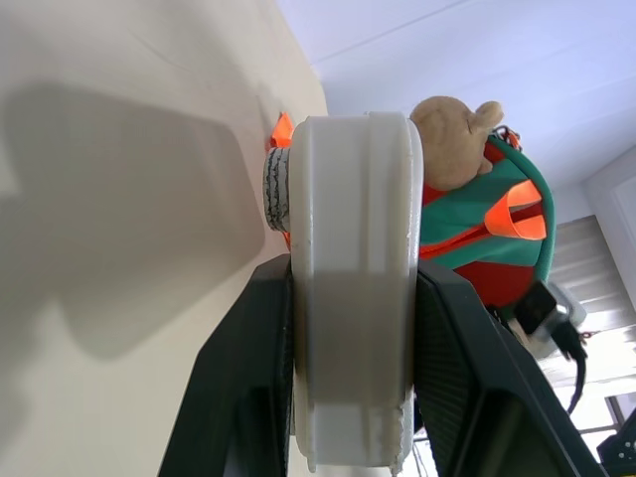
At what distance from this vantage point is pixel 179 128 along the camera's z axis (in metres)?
0.176

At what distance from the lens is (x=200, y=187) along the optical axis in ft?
0.602

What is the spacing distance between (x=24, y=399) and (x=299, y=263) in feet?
0.231

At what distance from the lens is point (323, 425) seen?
89 mm

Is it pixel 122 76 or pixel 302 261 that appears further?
pixel 122 76

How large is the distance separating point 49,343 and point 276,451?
67 millimetres

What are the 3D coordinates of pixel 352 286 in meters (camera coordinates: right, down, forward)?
(0.007, 0.010, 0.081)

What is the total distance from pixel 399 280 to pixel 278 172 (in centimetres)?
4.4

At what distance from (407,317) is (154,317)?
9.1 centimetres

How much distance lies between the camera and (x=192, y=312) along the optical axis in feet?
0.511

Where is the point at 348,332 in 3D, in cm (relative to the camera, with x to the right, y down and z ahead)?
(0.6, 1.9, 8.2)

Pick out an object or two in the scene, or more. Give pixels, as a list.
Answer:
- backpack (497, 233)

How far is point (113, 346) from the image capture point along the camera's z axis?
0.372ft

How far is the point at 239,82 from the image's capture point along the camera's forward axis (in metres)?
0.263

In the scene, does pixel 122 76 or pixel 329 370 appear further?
pixel 122 76

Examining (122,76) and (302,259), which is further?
(122,76)

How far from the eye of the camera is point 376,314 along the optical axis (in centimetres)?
8.1

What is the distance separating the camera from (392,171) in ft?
0.263
